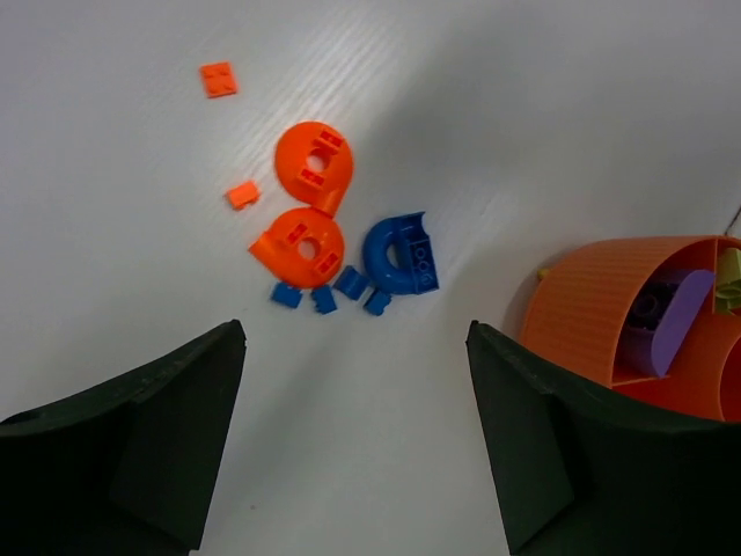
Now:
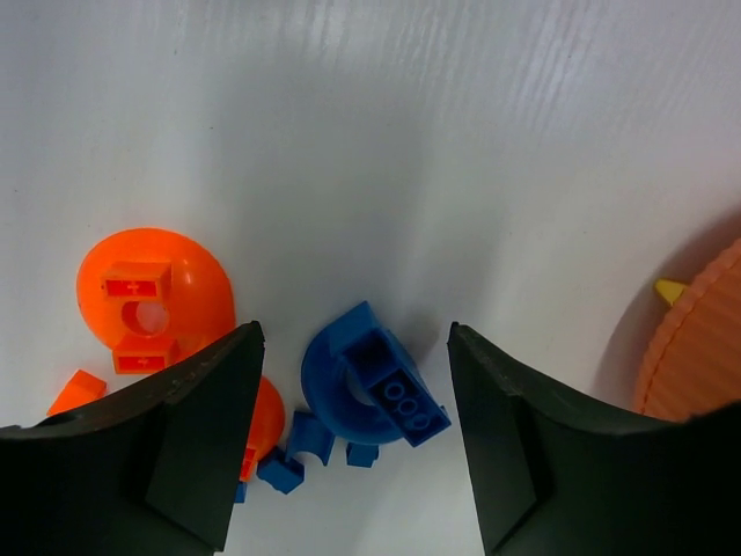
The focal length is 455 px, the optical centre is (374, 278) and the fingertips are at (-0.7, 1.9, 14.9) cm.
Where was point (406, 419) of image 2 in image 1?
[421, 274]
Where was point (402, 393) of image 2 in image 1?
[423, 256]
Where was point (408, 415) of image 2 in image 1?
[422, 271]
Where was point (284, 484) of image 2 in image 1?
[325, 306]
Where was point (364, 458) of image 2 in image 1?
[380, 303]
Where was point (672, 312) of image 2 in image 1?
[542, 282]
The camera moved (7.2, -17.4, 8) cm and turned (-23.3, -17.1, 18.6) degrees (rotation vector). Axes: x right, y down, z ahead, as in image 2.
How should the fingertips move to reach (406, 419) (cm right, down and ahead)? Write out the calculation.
In image 1: (421, 274)
Lens distortion: small
Without the rotation = (421, 274) rotated by (23.3, 17.1, -18.6) degrees = (541, 27)
Parallax in y = 27 − 419 = -392 px
Pixels from centre = 27 − 278 = -251 px
Depth = (focal length × move down − pixels from centre × move ahead) ÷ parallax = (455 × (-17.4) − (-251) × 8) ÷ (-392) = (-7917 − (-2008)) ÷ (-392) = -5909 ÷ (-392) = 15.1 cm
Right of the camera = (x − centre x) × depth ÷ focal length = (406 − 374) × 15.1 ÷ 455 = 1.1 cm
Down from the camera = (y − centre y) × depth ÷ focal length = (419 − 278) × 15.1 ÷ 455 = 4.7 cm
Offset = (right, down, depth) − fingertips = (1.1, 4.7, 15.1) − (-0.7, 1.9, 14.9) = (1.8, 2.8, 0.2) cm
If I closed now, would that point be between the fingertips? no
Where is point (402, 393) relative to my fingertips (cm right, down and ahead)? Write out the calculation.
In image 1: (423, 256)
Lens distortion: small
Without the rotation = (423, 256) rotated by (23.3, 17.1, -18.6) degrees = (538, 3)
Parallax in y = 3 − 393 = -390 px
Pixels from centre = 3 − 278 = -275 px
Depth = (focal length × move down − pixels from centre × move ahead) ÷ parallax = (455 × (-17.4) − (-275) × 8) ÷ (-390) = (-7917 − (-2200)) ÷ (-390) = -5717 ÷ (-390) = 14.7 cm
Right of the camera = (x − centre x) × depth ÷ focal length = (402 − 374) × 14.7 ÷ 455 = 0.9 cm
Down from the camera = (y − centre y) × depth ÷ focal length = (393 − 278) × 14.7 ÷ 455 = 3.7 cm
Offset = (right, down, depth) − fingertips = (0.9, 3.7, 14.7) − (-0.7, 1.9, 14.9) = (1.6, 1.8, -0.2) cm
If I closed now, would that point be between the fingertips? maybe
